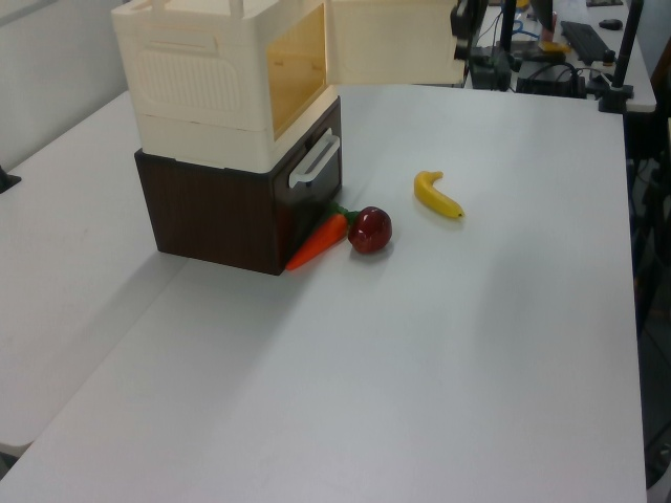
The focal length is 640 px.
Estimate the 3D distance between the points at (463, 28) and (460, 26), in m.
0.006
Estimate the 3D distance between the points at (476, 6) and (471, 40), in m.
0.061
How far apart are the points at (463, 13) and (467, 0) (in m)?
0.023
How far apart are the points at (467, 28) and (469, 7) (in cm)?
3.0
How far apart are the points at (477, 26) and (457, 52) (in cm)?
5.2
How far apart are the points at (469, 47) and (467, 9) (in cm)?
7.0
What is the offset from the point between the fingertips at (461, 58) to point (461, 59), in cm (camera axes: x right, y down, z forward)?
-0.1, 0.4, -0.7
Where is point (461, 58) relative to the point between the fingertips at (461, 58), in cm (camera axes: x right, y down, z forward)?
-0.3, 0.4, -1.3
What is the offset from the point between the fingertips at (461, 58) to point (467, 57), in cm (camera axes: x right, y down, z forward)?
0.6, 0.2, -1.3
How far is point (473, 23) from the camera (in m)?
1.003
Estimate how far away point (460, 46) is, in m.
1.035
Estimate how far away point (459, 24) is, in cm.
98.2
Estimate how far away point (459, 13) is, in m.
0.962
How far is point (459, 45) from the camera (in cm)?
103.5
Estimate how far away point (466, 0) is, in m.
0.966
